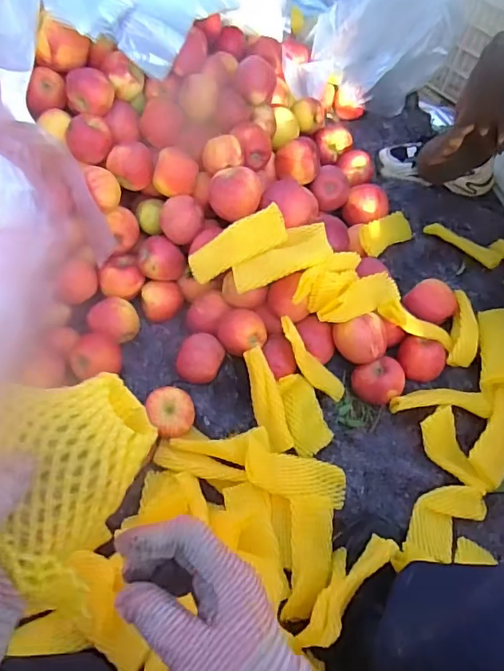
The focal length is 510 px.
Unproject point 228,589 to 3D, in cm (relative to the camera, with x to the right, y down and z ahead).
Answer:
(-1.4, 15.1, 30.2)

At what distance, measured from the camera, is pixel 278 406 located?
31.64 inches

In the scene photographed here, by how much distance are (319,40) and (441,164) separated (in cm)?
44.2

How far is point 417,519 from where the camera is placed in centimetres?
76.9

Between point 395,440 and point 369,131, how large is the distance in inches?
29.51

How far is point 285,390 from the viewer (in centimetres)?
81.6

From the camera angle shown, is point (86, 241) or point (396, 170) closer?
point (86, 241)

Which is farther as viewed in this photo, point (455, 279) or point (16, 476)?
point (455, 279)

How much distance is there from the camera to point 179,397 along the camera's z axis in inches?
31.83

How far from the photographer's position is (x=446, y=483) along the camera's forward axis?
2.709 ft

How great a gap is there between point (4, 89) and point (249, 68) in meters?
0.40

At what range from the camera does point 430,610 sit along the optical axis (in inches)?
22.73

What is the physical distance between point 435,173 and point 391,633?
2.755 feet

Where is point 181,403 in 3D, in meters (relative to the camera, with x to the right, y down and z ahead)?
(-0.112, 0.108, 0.807)

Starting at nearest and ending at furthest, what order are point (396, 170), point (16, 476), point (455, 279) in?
point (16, 476) < point (455, 279) < point (396, 170)

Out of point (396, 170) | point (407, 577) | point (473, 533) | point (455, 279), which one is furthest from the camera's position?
point (396, 170)

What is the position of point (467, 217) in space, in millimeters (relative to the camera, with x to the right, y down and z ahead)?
(464, -255, 1097)

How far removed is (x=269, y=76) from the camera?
90.1 centimetres

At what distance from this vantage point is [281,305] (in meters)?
0.85

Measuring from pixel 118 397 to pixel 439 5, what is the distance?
1105 mm

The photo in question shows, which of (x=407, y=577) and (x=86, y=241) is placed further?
(x=86, y=241)

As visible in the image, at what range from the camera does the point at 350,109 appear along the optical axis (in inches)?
47.63
